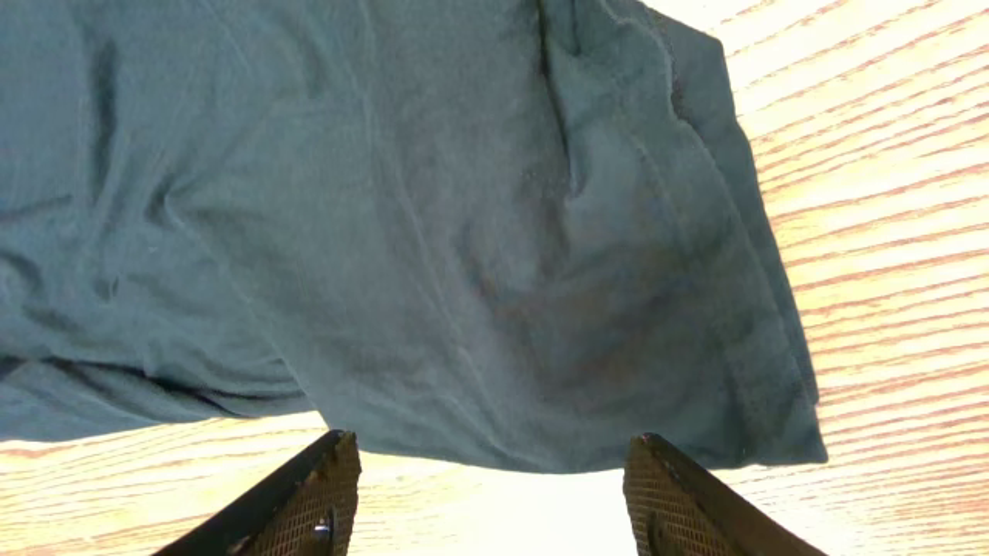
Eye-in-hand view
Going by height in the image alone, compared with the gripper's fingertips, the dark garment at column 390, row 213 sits higher.
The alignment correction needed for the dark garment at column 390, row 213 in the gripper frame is 4 cm left and 1 cm up.
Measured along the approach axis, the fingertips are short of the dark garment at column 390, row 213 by 13 cm.
